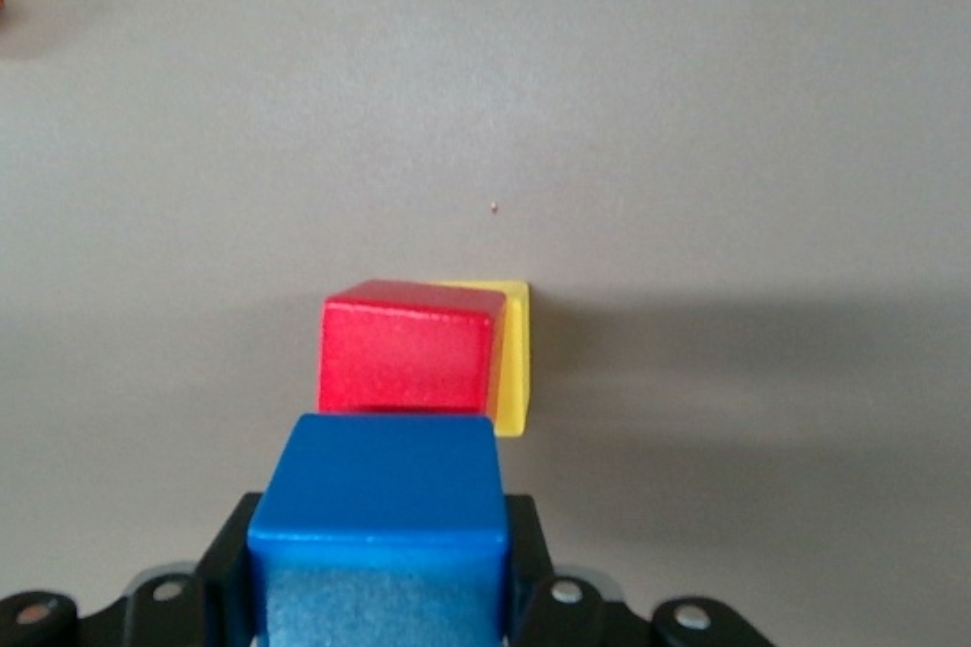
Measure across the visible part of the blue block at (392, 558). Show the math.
Actual size ≈ 4.8 cm
Opposite edges: (252, 558), (505, 558)
Size in pixels = 505 − 252 = 253 px
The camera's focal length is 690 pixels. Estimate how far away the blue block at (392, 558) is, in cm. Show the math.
Distance = focal length × actual size ÷ size in pixels = 690 × 4.8 ÷ 253 = 13.1 cm
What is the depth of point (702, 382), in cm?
27.6
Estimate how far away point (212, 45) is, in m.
0.295
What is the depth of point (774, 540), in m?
0.279
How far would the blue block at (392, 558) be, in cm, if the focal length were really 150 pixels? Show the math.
Distance = focal length × actual size ÷ size in pixels = 150 × 4.8 ÷ 253 = 2.8 cm
